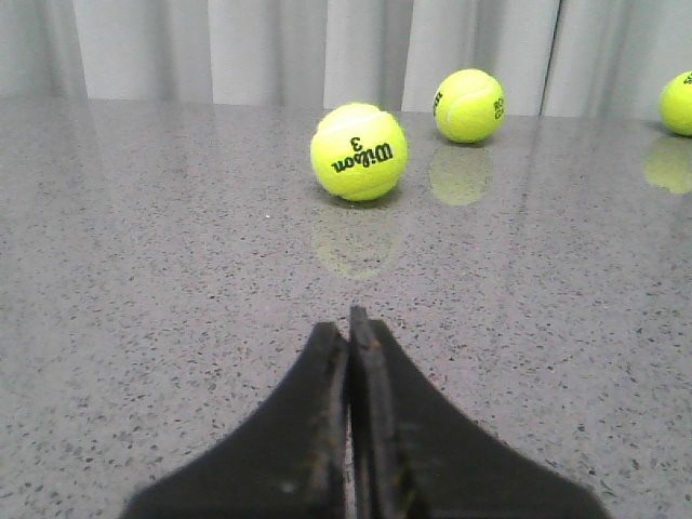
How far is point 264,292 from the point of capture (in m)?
0.272

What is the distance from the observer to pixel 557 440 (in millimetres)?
188

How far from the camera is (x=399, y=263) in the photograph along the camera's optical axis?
0.301 metres

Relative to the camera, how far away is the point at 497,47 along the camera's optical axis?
60.5cm

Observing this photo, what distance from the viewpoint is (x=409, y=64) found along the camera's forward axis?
60.6 cm

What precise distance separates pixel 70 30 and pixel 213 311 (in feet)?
1.689

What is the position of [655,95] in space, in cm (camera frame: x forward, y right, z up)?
(61.6, 35.6, 16.1)

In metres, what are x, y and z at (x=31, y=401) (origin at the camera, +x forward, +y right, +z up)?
(0.203, -0.120, -0.063)

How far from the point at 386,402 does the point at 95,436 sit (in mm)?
149

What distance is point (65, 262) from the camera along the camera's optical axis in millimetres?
298

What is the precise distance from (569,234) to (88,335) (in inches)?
10.95

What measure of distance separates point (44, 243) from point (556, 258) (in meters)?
0.301

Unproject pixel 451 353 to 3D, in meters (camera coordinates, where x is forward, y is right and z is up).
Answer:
(0.230, 0.045, -0.051)

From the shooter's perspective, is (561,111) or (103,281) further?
(561,111)

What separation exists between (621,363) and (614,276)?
0.257 feet

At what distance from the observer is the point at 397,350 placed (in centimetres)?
10.2

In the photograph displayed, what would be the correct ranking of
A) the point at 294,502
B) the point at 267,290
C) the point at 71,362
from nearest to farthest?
the point at 294,502 < the point at 71,362 < the point at 267,290

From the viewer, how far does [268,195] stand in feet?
1.276

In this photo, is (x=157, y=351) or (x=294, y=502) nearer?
(x=294, y=502)

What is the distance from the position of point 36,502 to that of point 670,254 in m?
0.329

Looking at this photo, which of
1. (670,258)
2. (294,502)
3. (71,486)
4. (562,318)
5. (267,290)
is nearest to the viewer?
(294,502)

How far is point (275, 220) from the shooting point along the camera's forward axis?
1.152ft
